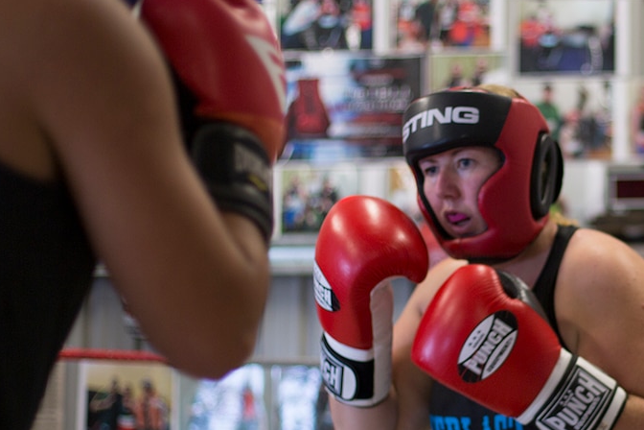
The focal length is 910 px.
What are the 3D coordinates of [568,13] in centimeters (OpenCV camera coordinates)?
(108, -88, 396)

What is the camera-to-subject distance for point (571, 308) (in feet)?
4.88

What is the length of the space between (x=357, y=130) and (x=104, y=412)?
5.53 feet

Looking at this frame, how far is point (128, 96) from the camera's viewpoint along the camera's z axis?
0.65 metres

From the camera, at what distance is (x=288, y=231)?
13.3 feet

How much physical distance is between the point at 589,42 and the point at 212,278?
3.57 m

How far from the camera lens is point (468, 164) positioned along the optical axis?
1570mm

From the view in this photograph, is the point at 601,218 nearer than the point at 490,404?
No

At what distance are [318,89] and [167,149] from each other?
3547mm

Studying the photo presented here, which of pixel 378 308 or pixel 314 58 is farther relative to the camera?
pixel 314 58

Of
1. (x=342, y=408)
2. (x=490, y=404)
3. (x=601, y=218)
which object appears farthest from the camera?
(x=601, y=218)

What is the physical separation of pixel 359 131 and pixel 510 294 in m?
2.76

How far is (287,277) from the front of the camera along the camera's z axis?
4138 mm

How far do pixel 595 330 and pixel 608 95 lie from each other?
8.68ft

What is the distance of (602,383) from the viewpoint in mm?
1368

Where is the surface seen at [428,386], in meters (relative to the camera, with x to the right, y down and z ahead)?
(0.20, 0.32, 1.72)

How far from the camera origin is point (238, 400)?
155 inches

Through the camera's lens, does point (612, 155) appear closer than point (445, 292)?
No

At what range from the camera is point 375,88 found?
4121mm

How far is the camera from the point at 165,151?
0.67m

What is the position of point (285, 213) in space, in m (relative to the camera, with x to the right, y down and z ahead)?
(-0.17, -0.01, 4.09)

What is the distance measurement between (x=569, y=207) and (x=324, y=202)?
3.51 ft

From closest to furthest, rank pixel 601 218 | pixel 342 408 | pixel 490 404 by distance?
pixel 490 404 < pixel 342 408 < pixel 601 218
